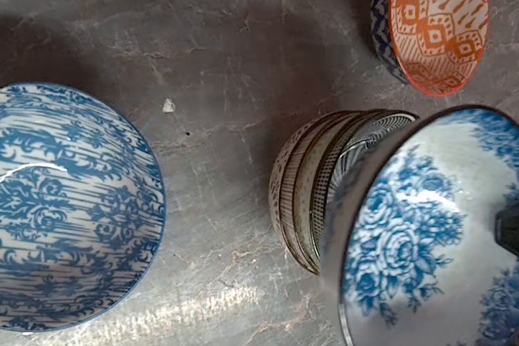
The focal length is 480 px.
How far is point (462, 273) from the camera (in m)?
0.248
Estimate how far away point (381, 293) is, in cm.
24.1
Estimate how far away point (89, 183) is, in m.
0.291
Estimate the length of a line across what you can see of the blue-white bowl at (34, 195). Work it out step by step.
True size ≈ 11.6 cm
Edge pixels: (32, 83), (32, 330)
Apparent size = 330 − 83 = 247 px
